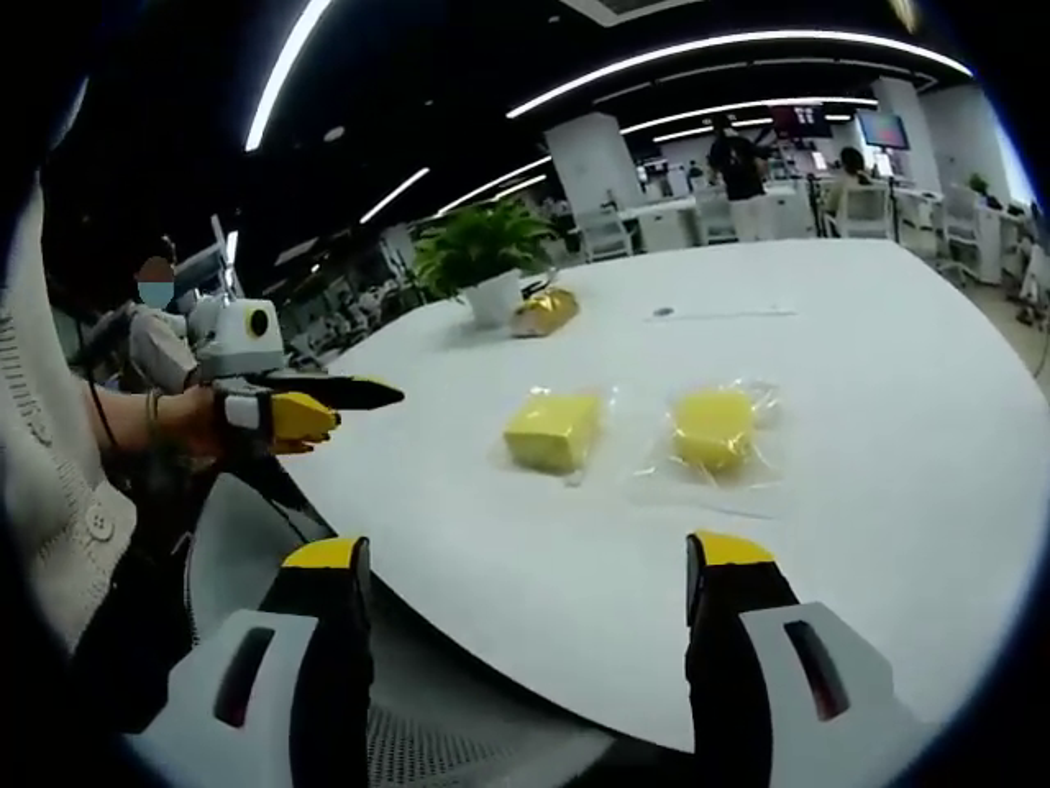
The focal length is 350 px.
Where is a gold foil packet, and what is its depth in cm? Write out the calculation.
Pixel: (552, 307)
Opposite edges: (513, 331), (572, 296)
Size in pixels = √((572 - 513)² + (331 - 296)²) = 69 px
True size ≈ 15.4 cm
Distance = focal length × true size / size in pixels = 350 × 15.4 / 69 = 78.1 cm
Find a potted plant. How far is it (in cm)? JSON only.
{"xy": [476, 255], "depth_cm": 75.7}
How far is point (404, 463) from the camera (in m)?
0.469
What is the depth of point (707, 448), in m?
0.253
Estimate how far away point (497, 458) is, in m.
0.401
